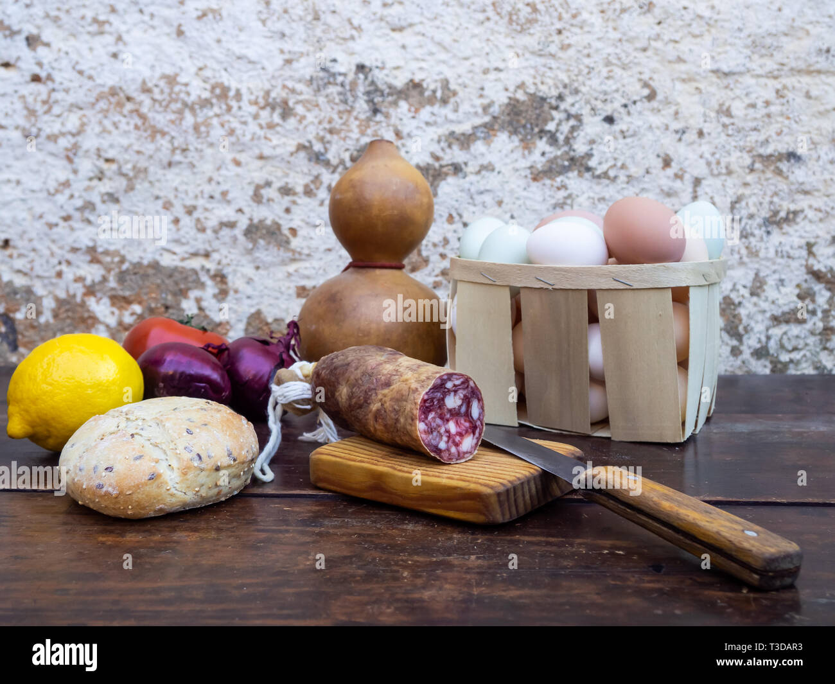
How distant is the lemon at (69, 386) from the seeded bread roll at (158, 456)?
4.6 in
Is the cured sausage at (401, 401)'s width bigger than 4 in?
no
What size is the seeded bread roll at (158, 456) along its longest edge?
4.4 in
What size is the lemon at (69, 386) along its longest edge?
3.7 in
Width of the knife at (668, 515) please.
0.9 in
